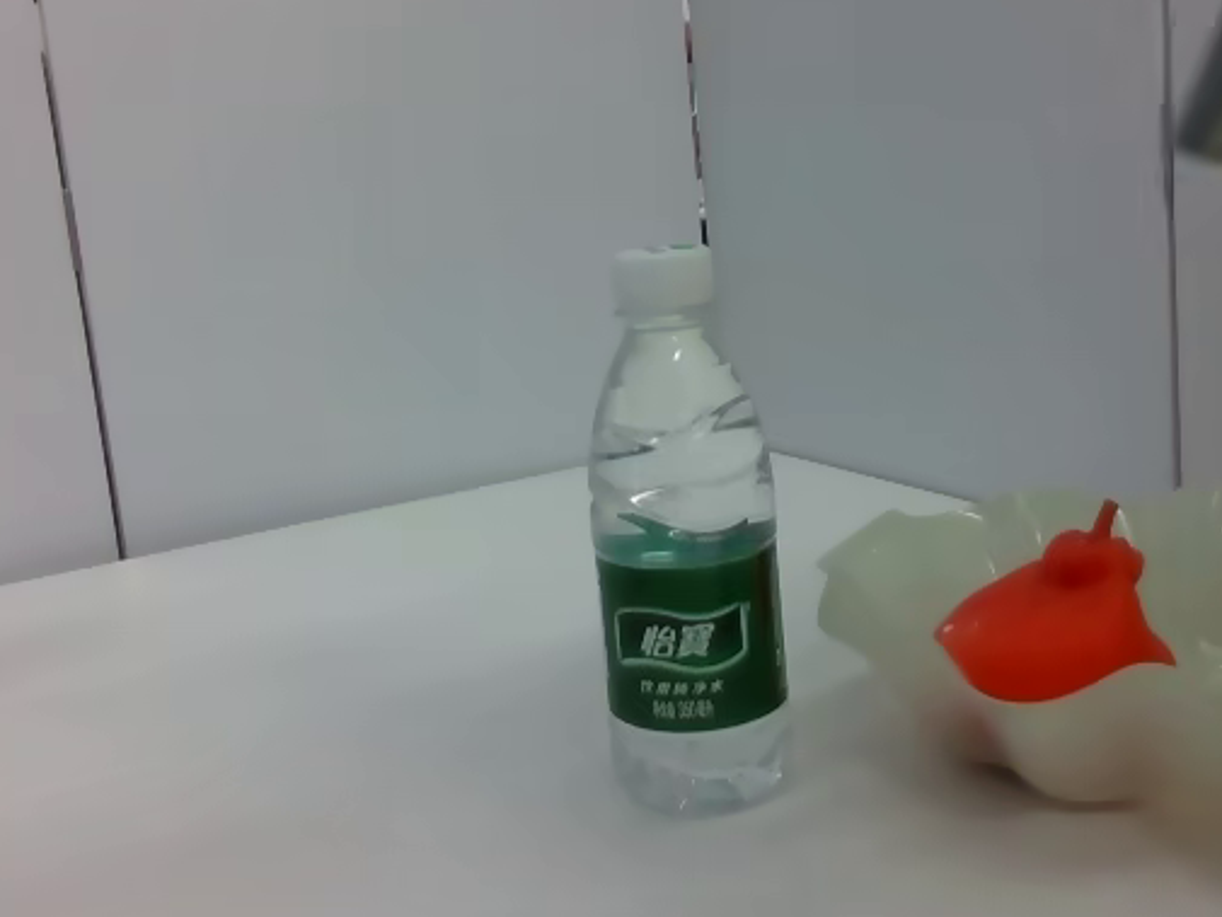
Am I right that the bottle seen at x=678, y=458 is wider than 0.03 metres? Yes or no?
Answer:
Yes.
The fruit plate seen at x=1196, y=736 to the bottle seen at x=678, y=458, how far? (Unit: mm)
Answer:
167 millimetres.
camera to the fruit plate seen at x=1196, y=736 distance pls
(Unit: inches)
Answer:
16.2 inches.
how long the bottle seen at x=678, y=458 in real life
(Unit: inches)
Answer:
7.1 inches.
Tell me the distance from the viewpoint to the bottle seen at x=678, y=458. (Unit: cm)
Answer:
45.6 centimetres.
